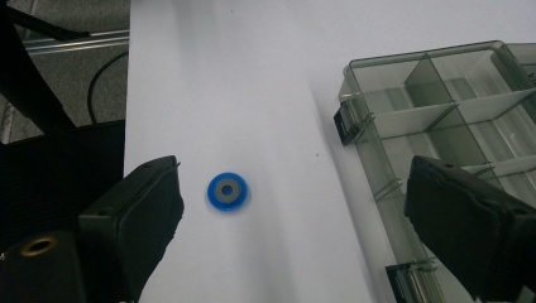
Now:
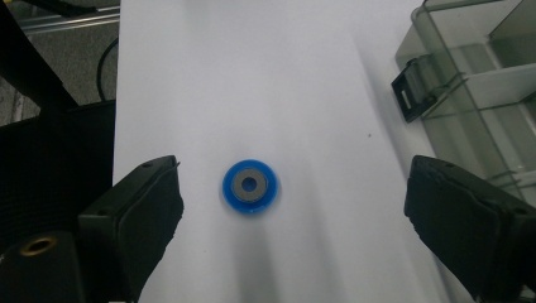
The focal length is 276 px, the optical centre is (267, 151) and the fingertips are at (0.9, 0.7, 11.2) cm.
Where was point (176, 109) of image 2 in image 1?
[173, 131]
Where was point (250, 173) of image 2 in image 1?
[228, 182]
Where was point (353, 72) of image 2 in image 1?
[306, 107]
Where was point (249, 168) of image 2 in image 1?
[227, 178]
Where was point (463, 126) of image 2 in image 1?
[375, 150]
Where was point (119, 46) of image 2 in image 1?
[126, 72]
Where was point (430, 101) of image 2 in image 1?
[354, 131]
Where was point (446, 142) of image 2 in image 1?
[372, 160]
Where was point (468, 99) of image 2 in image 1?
[374, 131]
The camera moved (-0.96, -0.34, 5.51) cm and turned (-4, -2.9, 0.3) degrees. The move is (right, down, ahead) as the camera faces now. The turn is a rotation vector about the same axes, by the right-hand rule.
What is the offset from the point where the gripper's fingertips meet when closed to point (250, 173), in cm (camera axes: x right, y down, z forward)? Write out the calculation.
Match in image 1: (228, 182)
Lens distortion: small, but there's too little parallax to triangulate reliably
Estimated depth: about 14.7 cm
Right of the camera = (x - centre x) * depth / focal length = (250 - 267) * 14.7 / 276 = -0.9 cm
Down from the camera = (y - centre y) * depth / focal length = (173 - 151) * 14.7 / 276 = 1.2 cm
From the fingertips = (right, down, depth) - fingertips = (-0.9, 1.2, 14.7) - (0.9, 0.7, 11.2) = (-1.8, 0.5, 3.5) cm
Between the fingers? no
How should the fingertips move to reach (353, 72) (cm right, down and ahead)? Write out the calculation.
Match in image 1: (306, 107)
Lens distortion: small
Corrected for the turn = (306, 107) rotated by (4, 2.9, -0.3) degrees = (321, 86)
Parallax in x = 321 - 353 = -32 px
Pixels from centre = 321 - 267 = 54 px
Depth = (focal length * move right - pixels from centre * move ahead) / parallax = (276 * (-0.96) - 54 * 5.51) / (-32) = (-264.96 - 297.54) / (-32) = -562.5 / (-32) = 17.6 cm
Right of the camera = (x - centre x) * depth / focal length = (353 - 267) * 17.6 / 276 = 5.5 cm
Down from the camera = (y - centre y) * depth / focal length = (72 - 151) * 17.6 / 276 = -5.0 cm
From the fingertips = (right, down, depth) - fingertips = (5.5, -5.0, 17.6) - (0.9, 0.7, 11.2) = (4.6, -5.7, 6.4) cm
Between the fingers? no
